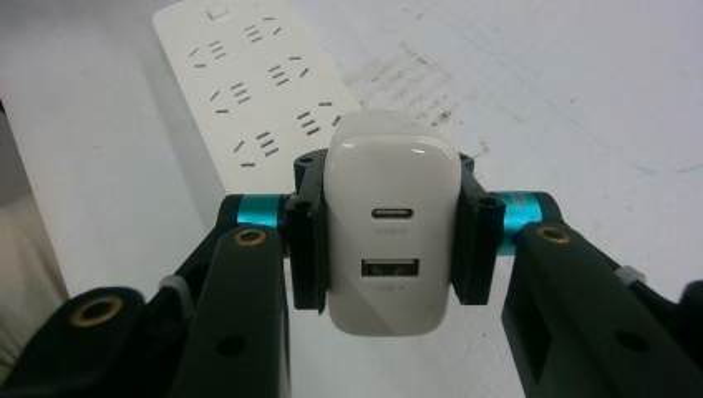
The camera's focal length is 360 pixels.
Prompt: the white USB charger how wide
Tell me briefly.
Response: I'd estimate 0.032m.

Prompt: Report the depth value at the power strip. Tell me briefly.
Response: Somewhere near 0.213m.

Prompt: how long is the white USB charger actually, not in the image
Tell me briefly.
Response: 0.062m end to end.

